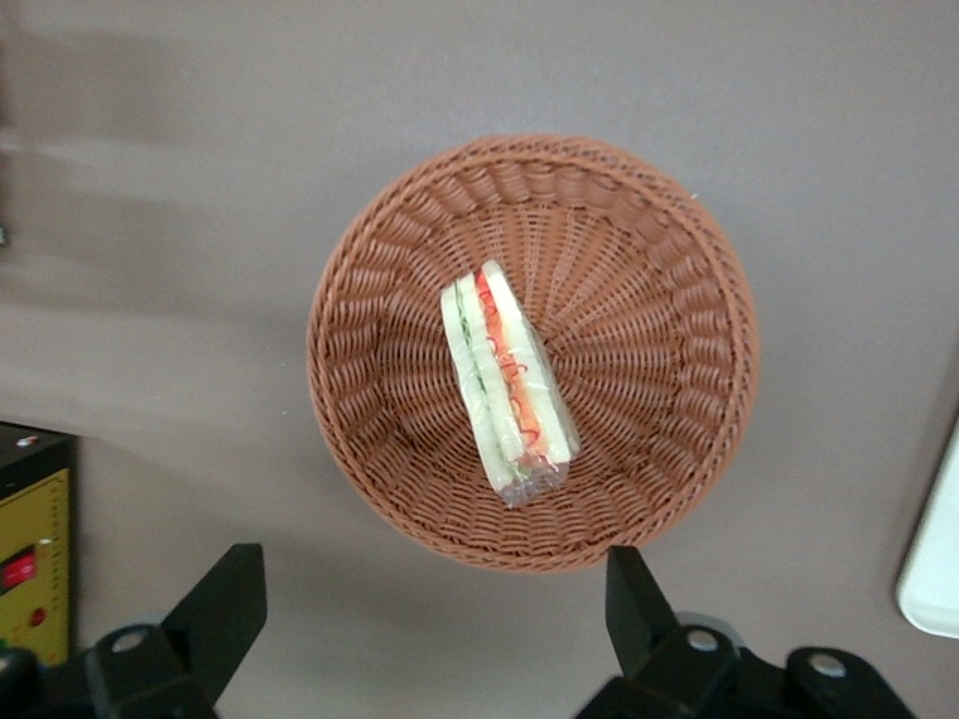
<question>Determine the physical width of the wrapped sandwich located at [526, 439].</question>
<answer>53 mm</answer>
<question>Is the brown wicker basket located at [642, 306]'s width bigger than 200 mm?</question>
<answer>yep</answer>
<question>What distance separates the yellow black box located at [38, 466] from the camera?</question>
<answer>435 mm</answer>
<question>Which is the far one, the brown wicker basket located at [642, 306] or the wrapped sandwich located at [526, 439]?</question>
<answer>the brown wicker basket</answer>
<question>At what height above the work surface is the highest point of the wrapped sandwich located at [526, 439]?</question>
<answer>131 mm</answer>
